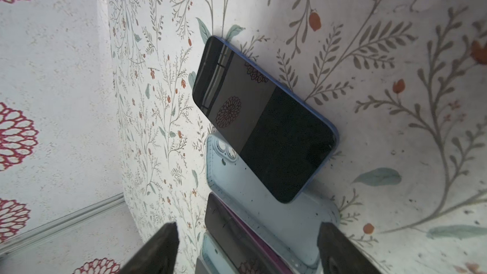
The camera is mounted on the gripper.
the blue phone at 282,137 distance (gripper tips) - 73 mm
the pale blue case at 285,224 horizontal side vs hand - Right
axial distance tip to the pale blue case at 285,224 - 58 mm
